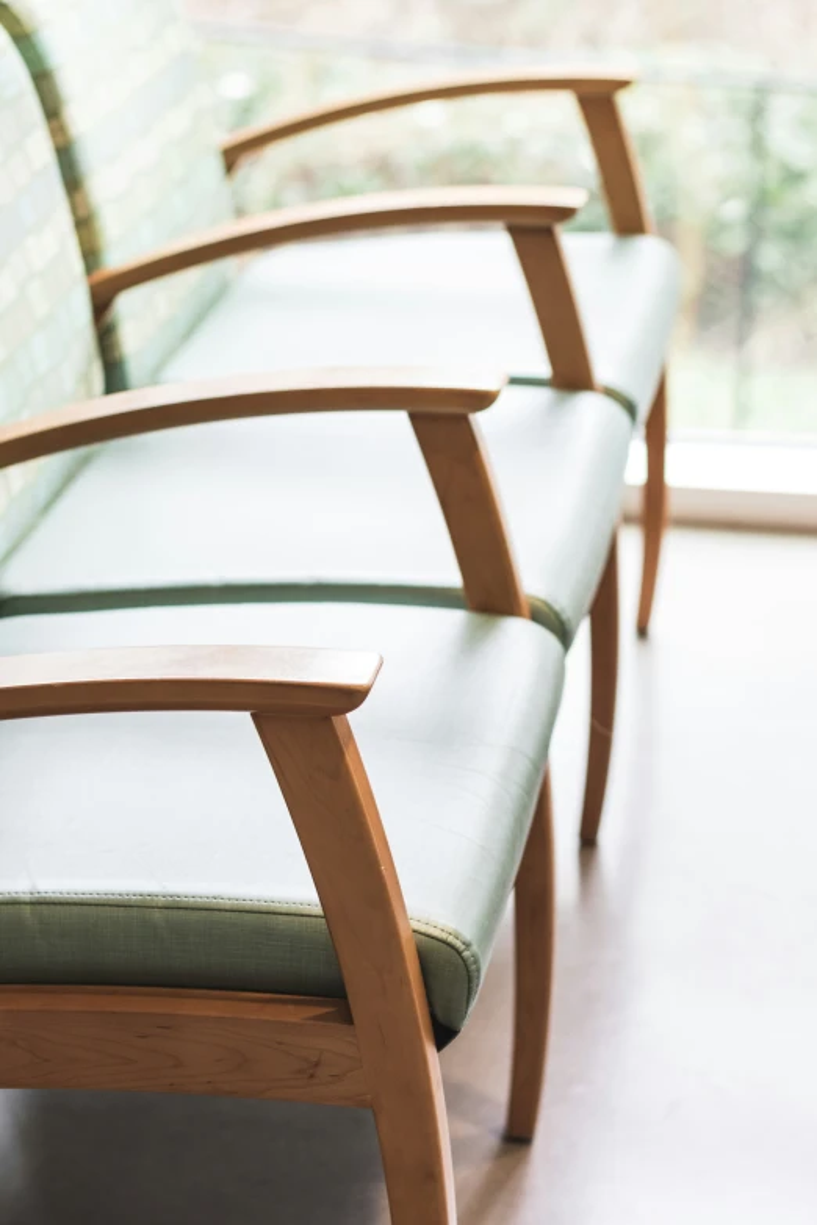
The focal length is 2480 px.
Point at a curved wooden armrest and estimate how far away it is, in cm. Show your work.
Location: (346, 221)
Edge pixels: (93, 273), (586, 193)
Apparent size = √((586 - 93)² + (273 - 193)²) = 499 px
Real size ≈ 49.0 cm
Distance from the camera = focal length · real size / apparent size = 2480 · 49.0 / 499 = 243.5 cm
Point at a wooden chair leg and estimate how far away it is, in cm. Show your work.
Location: (534, 972)
Edge pixels: (521, 1138), (547, 775)
Apparent size = √((547 - 521)² + (1138 - 775)²) = 364 px
Real size ≈ 32.3 cm
Distance from the camera = focal length · real size / apparent size = 2480 · 32.3 / 364 = 220.1 cm
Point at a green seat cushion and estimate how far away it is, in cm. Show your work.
Location: (440, 305)
Edge pixels: (196, 329), (675, 305)
Apparent size = √((675 - 196)² + (329 - 305)²) = 480 px
Real size ≈ 51.5 cm
Distance from the camera = focal length · real size / apparent size = 2480 · 51.5 / 480 = 266.1 cm
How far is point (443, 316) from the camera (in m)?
2.633
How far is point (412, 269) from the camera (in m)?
2.763
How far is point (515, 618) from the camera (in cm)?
211.9
